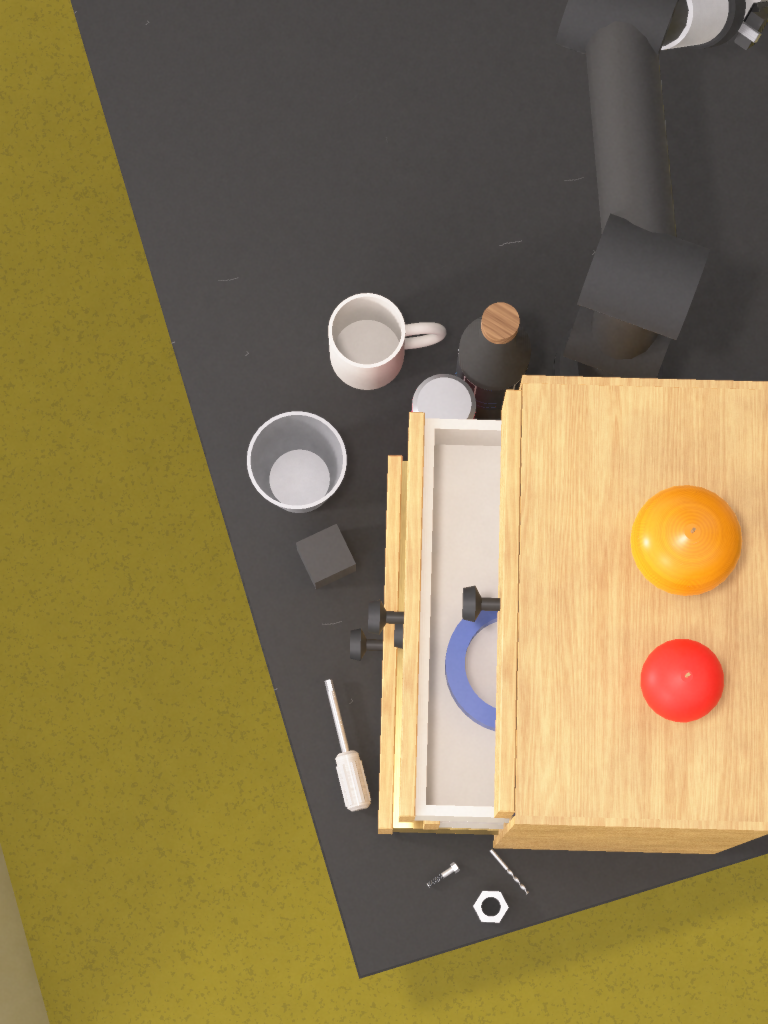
real distance the cup located at [296, 461] to the nut located at [498, 898] (metres) = 0.42
the bottle located at [493, 358] to the screwdriver located at [348, 762] straight line (metres) = 0.37
the nut located at [498, 898] camera depth (metres) = 2.16
